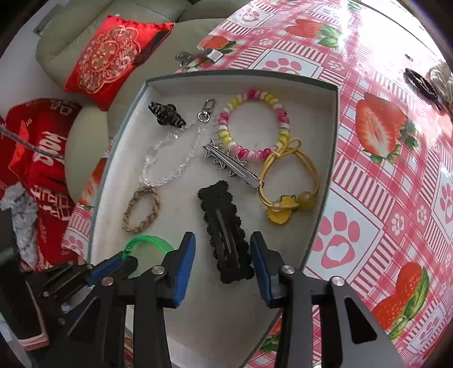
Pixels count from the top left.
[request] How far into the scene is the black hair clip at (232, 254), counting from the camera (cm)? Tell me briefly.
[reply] The camera is separated from the black hair clip at (232, 254) by 12.8 cm.
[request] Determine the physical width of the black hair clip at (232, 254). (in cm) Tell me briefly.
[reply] The real width of the black hair clip at (232, 254) is roughly 2.6 cm.
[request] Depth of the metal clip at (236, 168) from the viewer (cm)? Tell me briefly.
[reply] Seen from the camera, the metal clip at (236, 168) lies at a depth of 13.8 cm.
